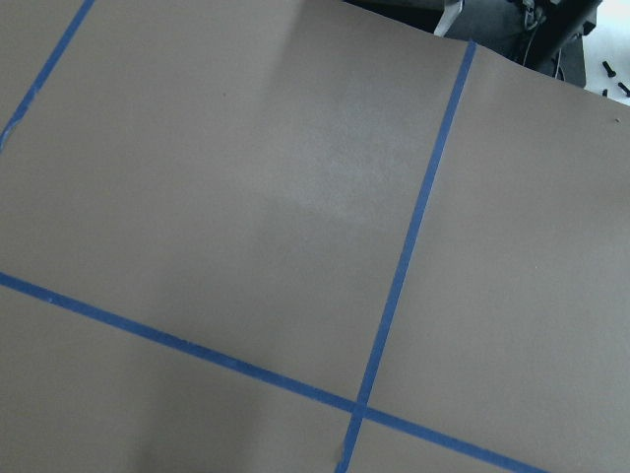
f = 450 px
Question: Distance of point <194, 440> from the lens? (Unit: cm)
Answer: Around 38.2 centimetres

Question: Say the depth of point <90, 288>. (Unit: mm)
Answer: Around 405 millimetres

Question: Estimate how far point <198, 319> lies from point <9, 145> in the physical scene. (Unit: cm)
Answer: Around 24.9 centimetres

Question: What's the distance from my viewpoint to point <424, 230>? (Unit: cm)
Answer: Around 44.9 centimetres

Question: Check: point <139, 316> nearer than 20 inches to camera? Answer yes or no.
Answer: Yes

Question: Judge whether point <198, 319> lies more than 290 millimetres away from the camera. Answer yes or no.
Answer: Yes

